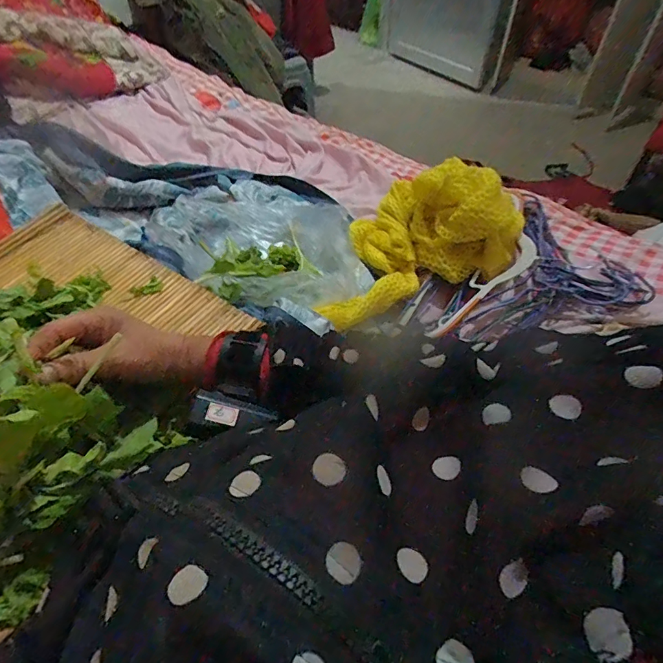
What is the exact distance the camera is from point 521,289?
0.59 m

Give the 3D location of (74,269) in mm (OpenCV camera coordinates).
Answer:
(-286, -69, 480)

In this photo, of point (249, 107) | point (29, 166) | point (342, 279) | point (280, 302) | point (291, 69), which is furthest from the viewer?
point (291, 69)

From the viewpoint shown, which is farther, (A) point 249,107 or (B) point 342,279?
(A) point 249,107

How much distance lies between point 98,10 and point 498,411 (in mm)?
1654

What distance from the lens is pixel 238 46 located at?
1.67m

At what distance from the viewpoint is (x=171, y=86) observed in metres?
1.13

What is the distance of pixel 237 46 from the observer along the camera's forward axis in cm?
168.3

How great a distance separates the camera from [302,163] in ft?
2.97

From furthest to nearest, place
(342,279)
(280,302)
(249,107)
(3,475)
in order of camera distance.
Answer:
1. (249,107)
2. (342,279)
3. (280,302)
4. (3,475)

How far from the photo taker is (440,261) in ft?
2.02

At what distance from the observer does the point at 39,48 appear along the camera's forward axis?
1.07 metres

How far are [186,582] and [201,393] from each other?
21.2cm

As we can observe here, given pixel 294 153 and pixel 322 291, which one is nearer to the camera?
pixel 322 291

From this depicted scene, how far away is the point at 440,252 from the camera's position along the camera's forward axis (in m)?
0.62

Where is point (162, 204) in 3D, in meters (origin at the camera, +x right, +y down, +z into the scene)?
(-0.301, -0.226, 0.770)

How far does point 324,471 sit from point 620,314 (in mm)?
580

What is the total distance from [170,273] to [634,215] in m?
1.92

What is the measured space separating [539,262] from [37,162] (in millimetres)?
892

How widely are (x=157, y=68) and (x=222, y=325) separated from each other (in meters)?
1.09

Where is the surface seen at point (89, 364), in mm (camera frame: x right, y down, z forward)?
(-179, 24, 319)

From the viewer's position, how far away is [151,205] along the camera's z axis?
0.77m

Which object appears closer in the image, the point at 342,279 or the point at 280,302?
the point at 280,302
